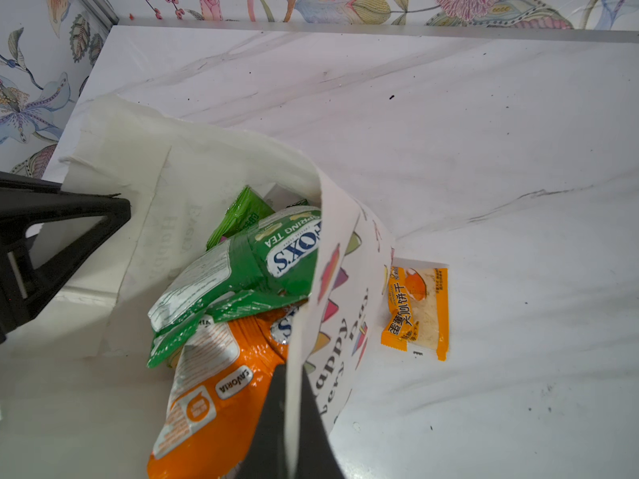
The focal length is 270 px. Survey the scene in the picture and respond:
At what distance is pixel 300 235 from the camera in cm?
14.3

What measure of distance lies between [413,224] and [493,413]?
0.686ft

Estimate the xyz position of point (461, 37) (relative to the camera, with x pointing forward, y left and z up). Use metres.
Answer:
(0.427, -0.214, 0.290)

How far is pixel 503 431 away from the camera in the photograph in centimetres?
31.8

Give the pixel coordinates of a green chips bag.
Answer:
[241, 216]

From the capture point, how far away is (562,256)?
34.8cm

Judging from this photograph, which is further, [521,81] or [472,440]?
[521,81]

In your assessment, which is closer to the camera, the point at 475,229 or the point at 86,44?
the point at 475,229

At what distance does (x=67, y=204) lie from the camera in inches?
5.20

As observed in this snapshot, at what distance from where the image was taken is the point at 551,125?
1.257 ft

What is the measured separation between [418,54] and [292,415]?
501 mm

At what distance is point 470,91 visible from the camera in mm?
404

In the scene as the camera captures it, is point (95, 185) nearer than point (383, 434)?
Yes

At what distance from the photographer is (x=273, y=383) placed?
8.3 cm

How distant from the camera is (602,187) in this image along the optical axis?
36.0 centimetres

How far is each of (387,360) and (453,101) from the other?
0.35 meters

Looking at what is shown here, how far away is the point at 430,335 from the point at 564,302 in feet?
0.49

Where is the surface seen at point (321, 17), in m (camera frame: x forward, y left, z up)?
(0.476, -0.002, 0.380)

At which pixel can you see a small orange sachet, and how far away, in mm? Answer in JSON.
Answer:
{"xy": [417, 310], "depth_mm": 329}
